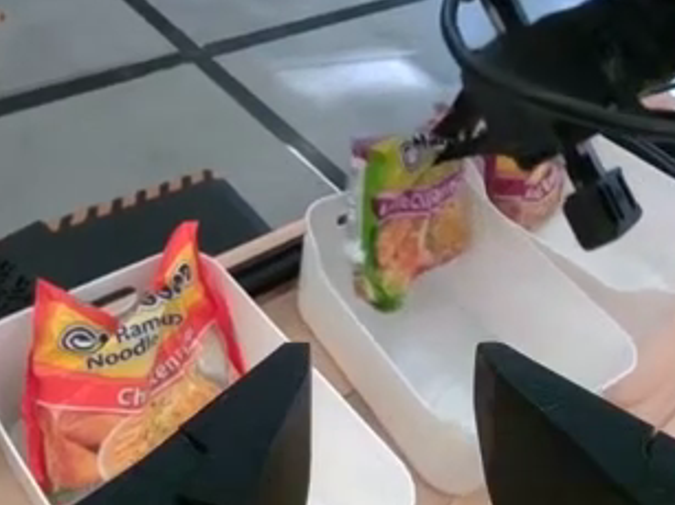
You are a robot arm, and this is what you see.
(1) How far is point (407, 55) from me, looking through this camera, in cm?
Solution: Roughly 241.5cm from the viewpoint.
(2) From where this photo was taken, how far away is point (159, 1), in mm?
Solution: Depth: 2309mm.
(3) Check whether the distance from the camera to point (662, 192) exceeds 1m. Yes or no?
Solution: No
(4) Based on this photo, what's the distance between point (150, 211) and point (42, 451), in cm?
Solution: Somewhere around 133.1cm.
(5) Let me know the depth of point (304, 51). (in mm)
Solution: It's roughly 2288mm from the lens.
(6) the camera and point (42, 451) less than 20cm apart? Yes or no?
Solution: No
